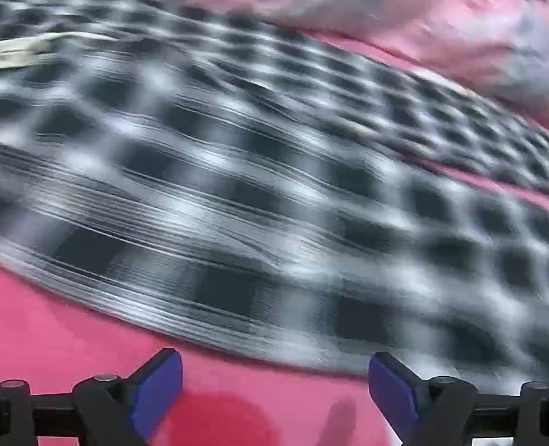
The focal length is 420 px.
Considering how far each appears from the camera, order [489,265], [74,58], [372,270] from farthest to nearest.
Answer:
[74,58] > [489,265] > [372,270]

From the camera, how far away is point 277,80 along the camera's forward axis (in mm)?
407

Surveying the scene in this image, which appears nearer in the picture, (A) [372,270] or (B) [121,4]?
(A) [372,270]

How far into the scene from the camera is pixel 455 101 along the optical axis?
1.756 feet

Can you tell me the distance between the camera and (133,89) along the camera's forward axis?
30.1cm

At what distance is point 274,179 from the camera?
0.883 ft

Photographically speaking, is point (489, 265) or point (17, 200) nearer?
point (17, 200)

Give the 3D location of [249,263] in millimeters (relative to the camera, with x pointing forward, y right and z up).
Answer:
(211, -12, -20)

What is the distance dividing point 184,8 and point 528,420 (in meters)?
0.57

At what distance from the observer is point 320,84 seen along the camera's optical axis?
1.424 ft

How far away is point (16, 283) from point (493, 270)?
0.28m

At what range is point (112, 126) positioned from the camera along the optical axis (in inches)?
10.42

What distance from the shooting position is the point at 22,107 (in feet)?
0.83

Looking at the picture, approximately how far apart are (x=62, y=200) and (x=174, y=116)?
11.9 centimetres

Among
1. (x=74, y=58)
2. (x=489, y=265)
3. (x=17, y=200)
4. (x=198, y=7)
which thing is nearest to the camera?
(x=17, y=200)

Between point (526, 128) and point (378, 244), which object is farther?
point (526, 128)

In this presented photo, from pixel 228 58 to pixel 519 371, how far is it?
389 millimetres

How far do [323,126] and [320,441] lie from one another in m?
0.23

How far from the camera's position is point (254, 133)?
0.30m

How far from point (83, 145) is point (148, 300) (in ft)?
0.39

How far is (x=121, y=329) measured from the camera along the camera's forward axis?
0.547ft

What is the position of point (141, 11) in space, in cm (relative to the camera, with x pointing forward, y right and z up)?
(47.7, -16.8, 27.3)

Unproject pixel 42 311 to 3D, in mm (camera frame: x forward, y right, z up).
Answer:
(160, -100, -36)
